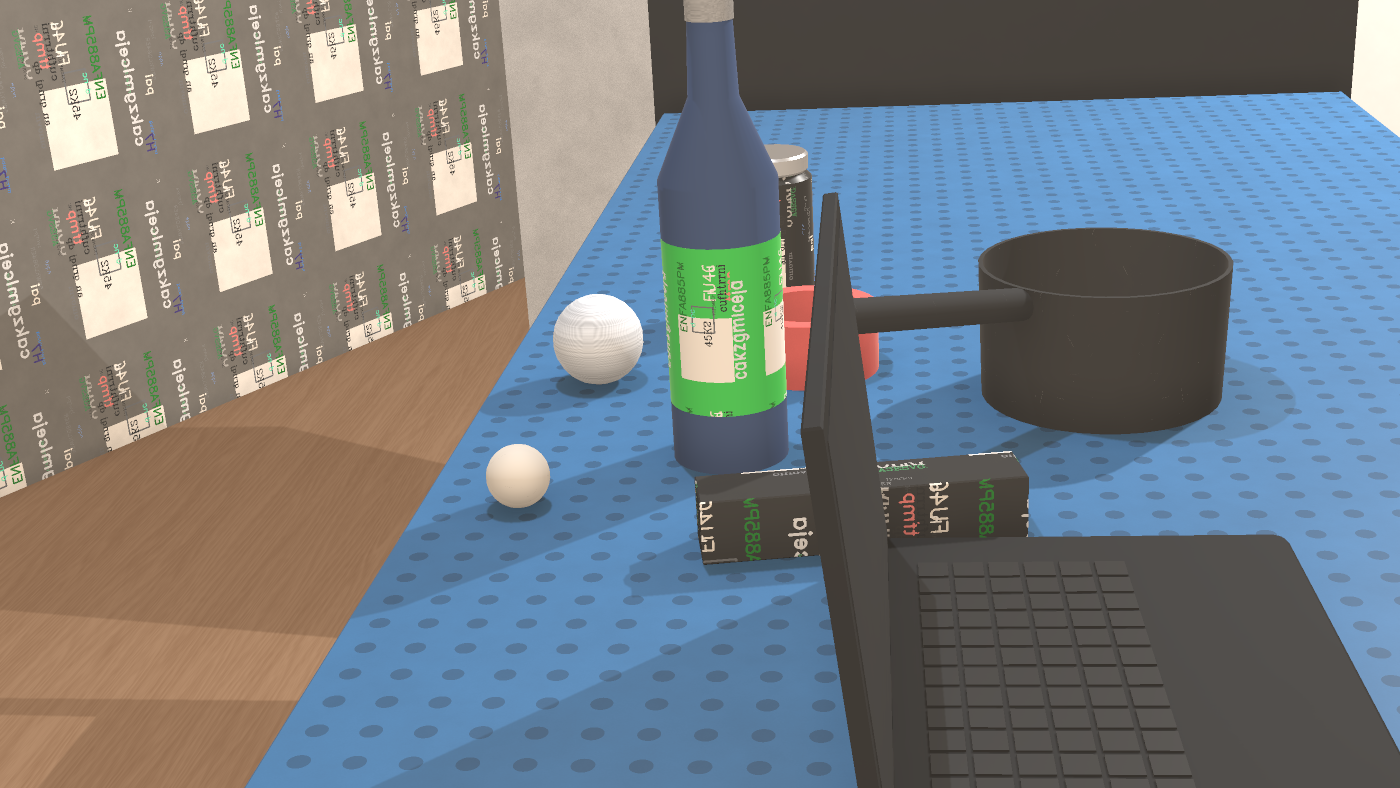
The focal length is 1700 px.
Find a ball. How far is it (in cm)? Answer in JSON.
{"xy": [518, 475], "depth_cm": 104.2}
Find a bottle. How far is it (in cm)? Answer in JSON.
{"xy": [722, 266], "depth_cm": 104.7}
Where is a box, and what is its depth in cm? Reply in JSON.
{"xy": [908, 499], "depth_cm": 97.1}
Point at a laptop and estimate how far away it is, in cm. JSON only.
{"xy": [1064, 633], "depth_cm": 85.3}
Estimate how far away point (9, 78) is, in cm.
338.0
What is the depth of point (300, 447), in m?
3.68
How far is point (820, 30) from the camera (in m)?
2.15
